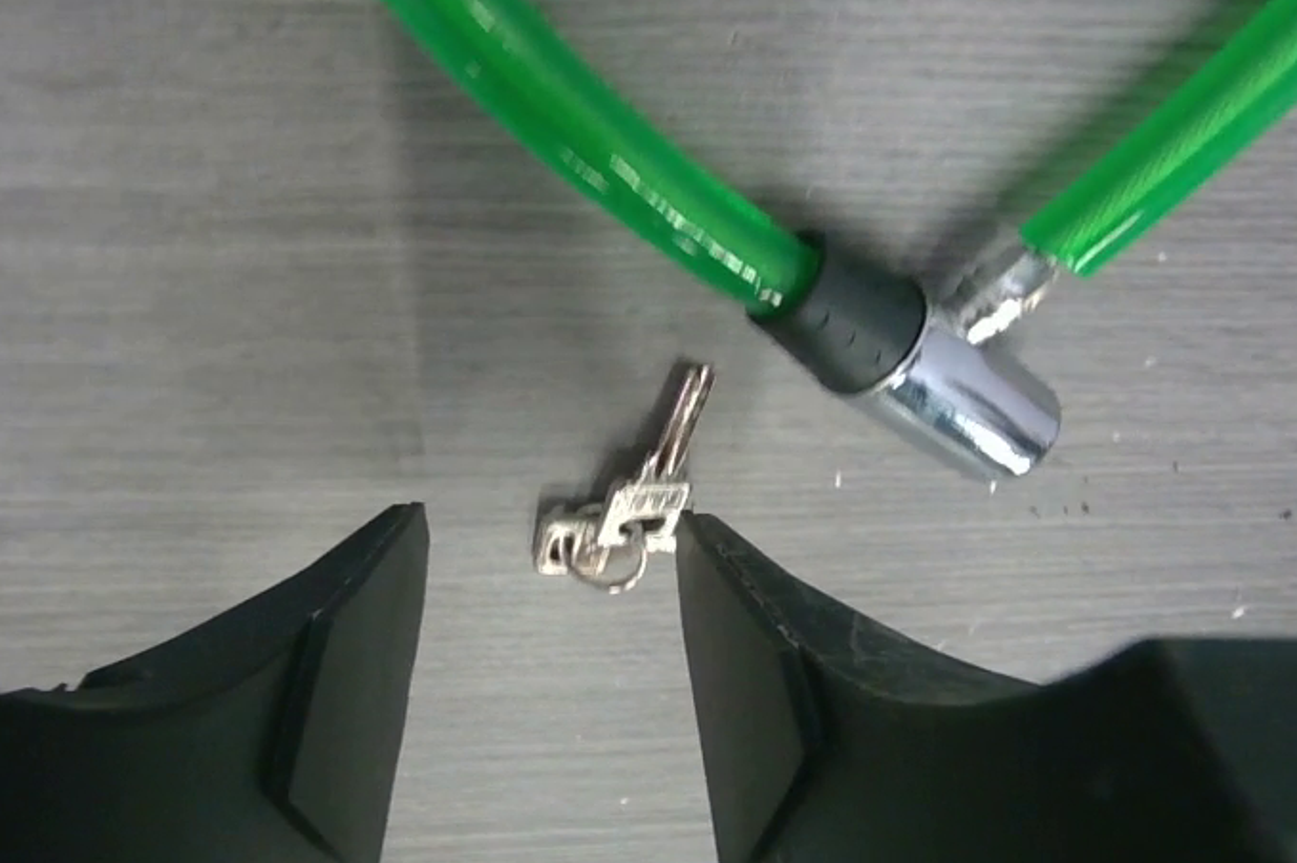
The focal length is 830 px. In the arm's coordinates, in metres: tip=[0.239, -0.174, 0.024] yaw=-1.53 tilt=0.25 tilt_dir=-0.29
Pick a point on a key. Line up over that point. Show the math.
Key: at (650, 499)
Going straight down, the gripper lands at: (540, 475)
Gap right in the picture: about 0.022 m
Gap up in the picture: about -0.007 m
Picture right, in the arm's axes = (cos(yaw), sin(yaw)) = (cos(-1.53), sin(-1.53)) = (0.041, -0.999)
Picture up, in the arm's axes = (-sin(yaw), cos(yaw)) = (0.999, 0.041)
Move = gap right * picture right + gap up * picture up = 0.022 * (0.041, -0.999) + (-0.007) * (0.999, 0.041) = (-0.006, -0.022) m
Target = tip + move = (0.239, -0.174) + (-0.006, -0.022) = (0.233, -0.196) m
Distance to move = sqrt((-0.006)^2 + (-0.022)^2) = 0.023 m
Lined up before moving (within 0.02 m)? 0.023 >= 0.02, so no
